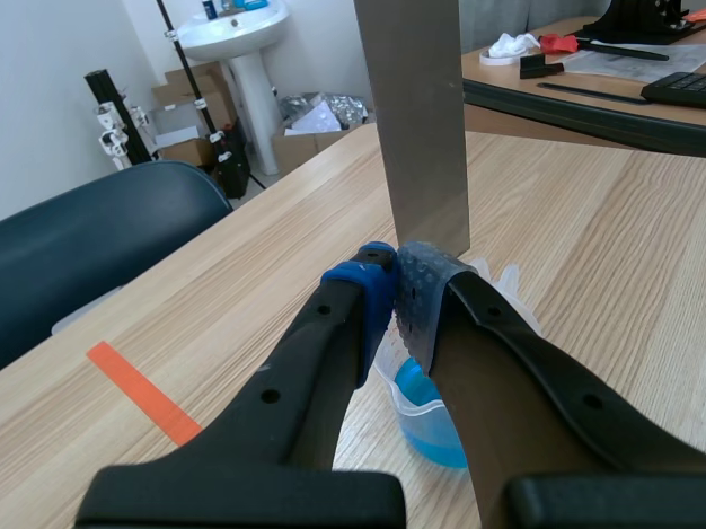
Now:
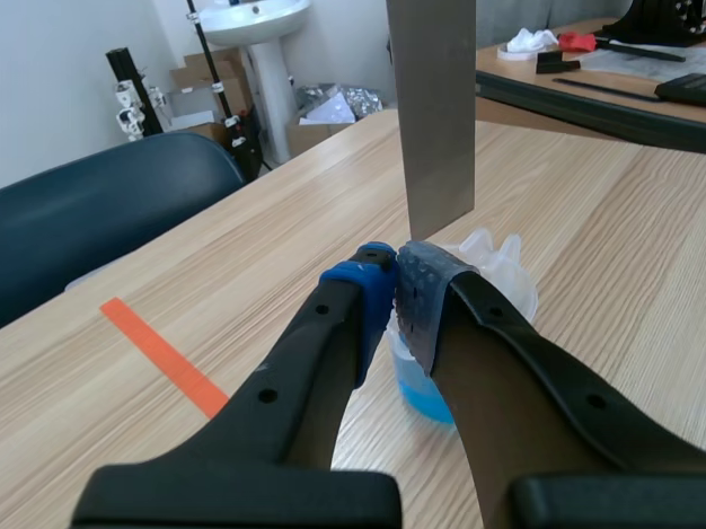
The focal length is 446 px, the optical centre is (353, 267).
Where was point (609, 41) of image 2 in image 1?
[590, 41]
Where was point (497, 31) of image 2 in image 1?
[478, 34]
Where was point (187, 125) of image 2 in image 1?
[172, 143]
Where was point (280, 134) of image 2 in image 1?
[266, 146]
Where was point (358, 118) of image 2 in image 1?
[343, 127]
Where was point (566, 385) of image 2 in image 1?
on the gripper
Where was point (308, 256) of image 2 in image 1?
[300, 286]
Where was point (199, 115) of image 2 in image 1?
[183, 132]
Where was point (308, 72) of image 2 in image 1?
[291, 82]
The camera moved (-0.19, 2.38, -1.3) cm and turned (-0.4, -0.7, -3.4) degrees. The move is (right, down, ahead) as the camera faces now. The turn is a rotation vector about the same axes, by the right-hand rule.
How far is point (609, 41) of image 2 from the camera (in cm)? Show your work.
Same point in image 1: (590, 41)
Lens distortion: small
With the camera's turn undone = (590, 41) rotated by (0.4, 0.7, 3.4) degrees = (611, 50)
Disparity in y = 50 - 41 = 9 px, too small to triangulate
Depth by eye: about 81.3 cm
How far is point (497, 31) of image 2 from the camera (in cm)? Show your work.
Same point in image 1: (478, 34)
Lens distortion: small
With the camera's turn undone = (478, 34) rotated by (0.4, 0.7, 3.4) degrees = (498, 37)
Disparity in y = 37 - 31 = 6 px, too small to triangulate
Depth by eye: about 129.7 cm
